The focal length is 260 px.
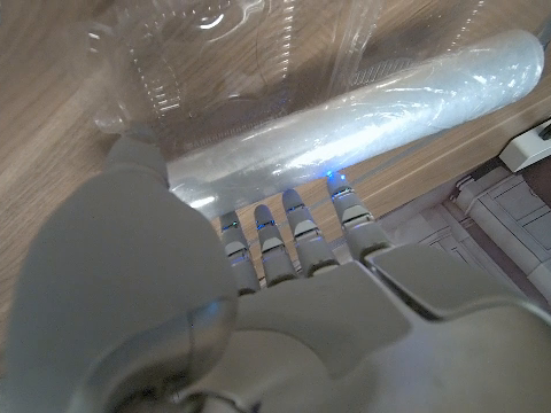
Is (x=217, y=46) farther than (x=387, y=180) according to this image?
No

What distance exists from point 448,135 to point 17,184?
51.4 cm

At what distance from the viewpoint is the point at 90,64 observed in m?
0.134

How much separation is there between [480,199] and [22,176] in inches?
29.76

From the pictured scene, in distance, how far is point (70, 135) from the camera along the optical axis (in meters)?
0.159

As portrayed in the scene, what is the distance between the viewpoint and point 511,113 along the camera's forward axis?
44.1 cm

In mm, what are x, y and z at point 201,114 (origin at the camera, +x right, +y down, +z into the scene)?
(-57, -65, 192)

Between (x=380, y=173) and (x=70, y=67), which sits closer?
(x=70, y=67)

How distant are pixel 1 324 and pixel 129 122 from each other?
0.400 metres

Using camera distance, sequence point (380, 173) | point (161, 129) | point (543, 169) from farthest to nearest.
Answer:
point (543, 169) → point (380, 173) → point (161, 129)

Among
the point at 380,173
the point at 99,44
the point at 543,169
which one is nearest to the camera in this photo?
the point at 99,44

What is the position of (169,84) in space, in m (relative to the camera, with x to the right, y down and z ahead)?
(-0.070, -0.074, 0.163)

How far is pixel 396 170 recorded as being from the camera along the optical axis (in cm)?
44.8

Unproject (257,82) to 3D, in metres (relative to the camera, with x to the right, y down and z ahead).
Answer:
(-0.014, -0.085, 0.192)

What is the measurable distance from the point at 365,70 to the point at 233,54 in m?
0.121

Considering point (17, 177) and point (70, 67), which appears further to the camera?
point (17, 177)

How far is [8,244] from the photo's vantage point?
212mm

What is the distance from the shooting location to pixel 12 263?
233 millimetres

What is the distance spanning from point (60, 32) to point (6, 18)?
2.0cm

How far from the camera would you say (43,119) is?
0.144 m

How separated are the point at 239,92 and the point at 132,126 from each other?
0.267 feet

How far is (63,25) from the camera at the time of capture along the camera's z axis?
0.381ft

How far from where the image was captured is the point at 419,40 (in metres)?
0.231
